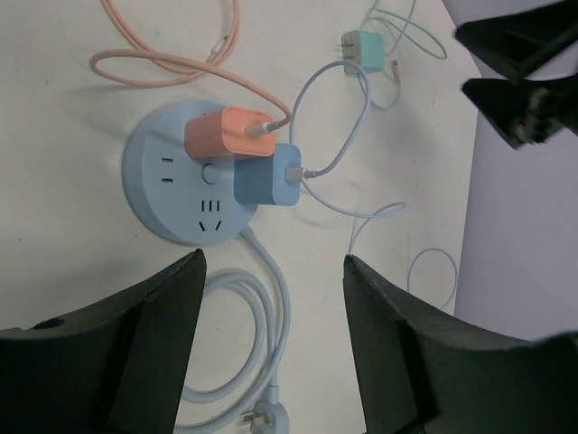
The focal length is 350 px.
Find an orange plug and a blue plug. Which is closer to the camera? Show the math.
Orange plug: pixel (221, 136), depth ≈ 20.3 cm
Blue plug: pixel (266, 176), depth ≈ 23.8 cm
Compare the depths: 20.3 < 23.8
Answer: orange plug
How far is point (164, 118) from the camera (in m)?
0.22
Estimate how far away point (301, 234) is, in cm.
36.6
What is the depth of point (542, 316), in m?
0.70
